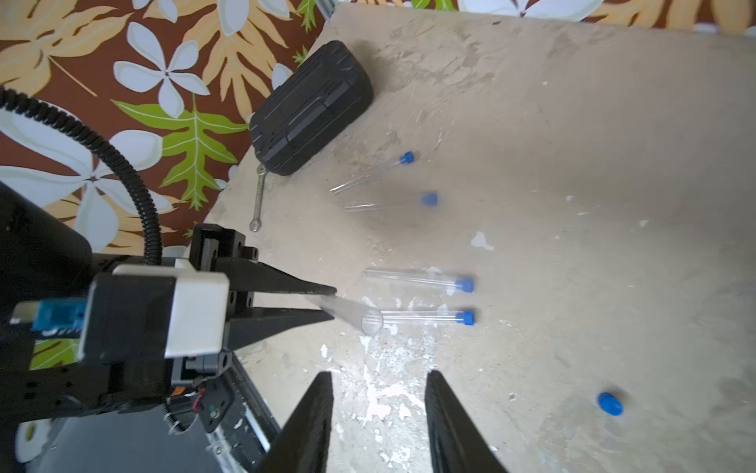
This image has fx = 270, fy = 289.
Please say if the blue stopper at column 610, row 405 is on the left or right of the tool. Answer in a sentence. Relative to the gripper, the blue stopper at column 610, row 405 is on the right.
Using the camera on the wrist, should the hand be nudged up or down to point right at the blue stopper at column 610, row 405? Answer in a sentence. To point right at the blue stopper at column 610, row 405, the image-frame shift for the gripper is down.
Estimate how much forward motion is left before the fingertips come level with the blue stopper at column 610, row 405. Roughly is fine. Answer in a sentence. Depth-wise, along the approach, the blue stopper at column 610, row 405 lies in front of the fingers by 4 in.
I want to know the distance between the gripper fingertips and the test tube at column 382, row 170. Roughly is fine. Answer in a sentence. The test tube at column 382, row 170 lies roughly 15 in from the fingertips.
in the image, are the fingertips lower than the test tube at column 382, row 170 Yes.
